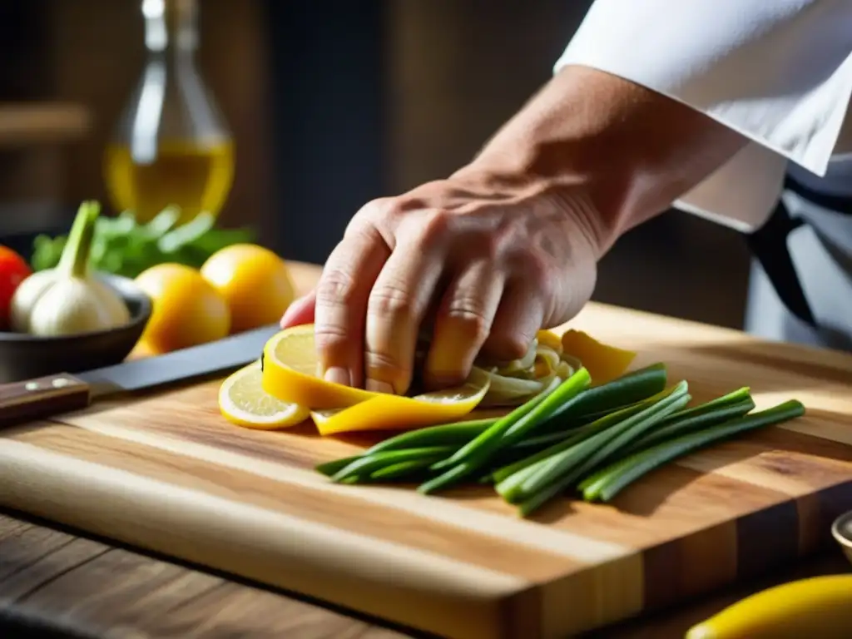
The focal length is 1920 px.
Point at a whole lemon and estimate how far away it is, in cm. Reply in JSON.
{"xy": [250, 284], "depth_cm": 93.7}
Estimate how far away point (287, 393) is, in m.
0.77
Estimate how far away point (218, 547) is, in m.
0.68
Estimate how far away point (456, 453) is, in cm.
70.4
